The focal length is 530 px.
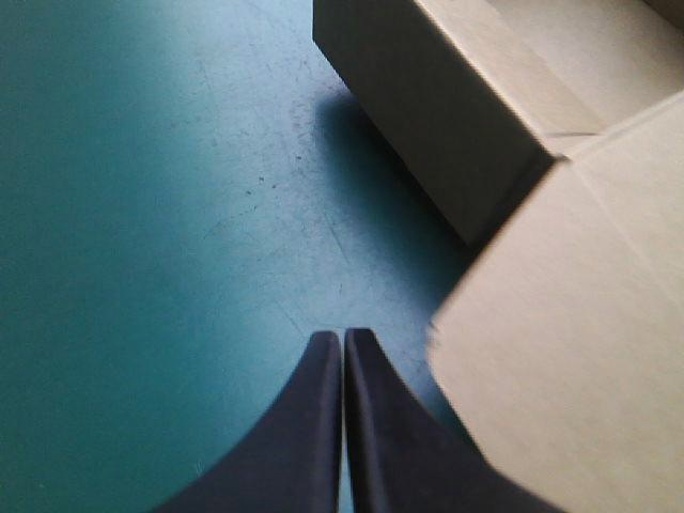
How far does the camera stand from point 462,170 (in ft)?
0.89

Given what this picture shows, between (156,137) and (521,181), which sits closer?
(521,181)

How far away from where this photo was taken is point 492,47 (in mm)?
244

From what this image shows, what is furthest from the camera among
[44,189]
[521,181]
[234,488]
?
[44,189]

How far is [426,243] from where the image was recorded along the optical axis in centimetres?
31.5

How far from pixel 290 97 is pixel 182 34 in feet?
0.35

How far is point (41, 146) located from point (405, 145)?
23.4 cm

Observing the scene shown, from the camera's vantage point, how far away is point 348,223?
321 millimetres

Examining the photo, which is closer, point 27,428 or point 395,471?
point 395,471

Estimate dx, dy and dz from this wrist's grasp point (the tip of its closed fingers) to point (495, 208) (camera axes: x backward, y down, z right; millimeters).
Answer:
(-142, -42, 76)

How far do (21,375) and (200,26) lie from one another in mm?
279

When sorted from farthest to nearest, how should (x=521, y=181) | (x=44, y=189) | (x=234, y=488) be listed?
(x=44, y=189) > (x=521, y=181) > (x=234, y=488)

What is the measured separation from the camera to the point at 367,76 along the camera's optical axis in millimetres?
311

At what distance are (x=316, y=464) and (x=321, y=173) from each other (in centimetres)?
28.0

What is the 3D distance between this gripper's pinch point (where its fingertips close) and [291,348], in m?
0.16

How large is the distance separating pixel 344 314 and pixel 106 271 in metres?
0.14

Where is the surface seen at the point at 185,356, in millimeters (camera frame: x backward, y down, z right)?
(-274, 65, -79)

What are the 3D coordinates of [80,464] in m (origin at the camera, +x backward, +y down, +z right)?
(-0.245, 0.108, -0.118)

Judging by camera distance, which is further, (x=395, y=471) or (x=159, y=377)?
(x=159, y=377)

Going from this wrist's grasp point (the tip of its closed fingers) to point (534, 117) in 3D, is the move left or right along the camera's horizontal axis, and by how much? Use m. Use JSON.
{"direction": "right", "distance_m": 0.080}

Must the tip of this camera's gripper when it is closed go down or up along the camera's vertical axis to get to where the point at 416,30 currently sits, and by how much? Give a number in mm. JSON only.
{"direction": "up", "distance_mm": 127}

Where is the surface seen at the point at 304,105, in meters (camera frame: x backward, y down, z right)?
(-0.372, -0.088, -0.024)

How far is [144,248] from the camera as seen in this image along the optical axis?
30.7cm

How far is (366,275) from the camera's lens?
0.30 metres

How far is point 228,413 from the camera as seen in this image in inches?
10.22

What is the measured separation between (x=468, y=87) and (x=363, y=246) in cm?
11.4

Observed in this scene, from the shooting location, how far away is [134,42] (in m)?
0.40
